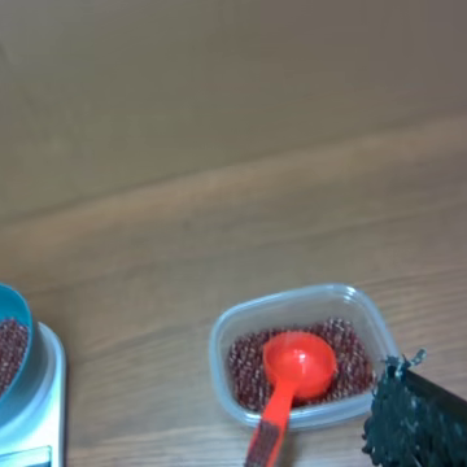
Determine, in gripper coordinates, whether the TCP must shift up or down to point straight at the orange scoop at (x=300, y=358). Down.
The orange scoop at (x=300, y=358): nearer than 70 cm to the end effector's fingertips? Yes.
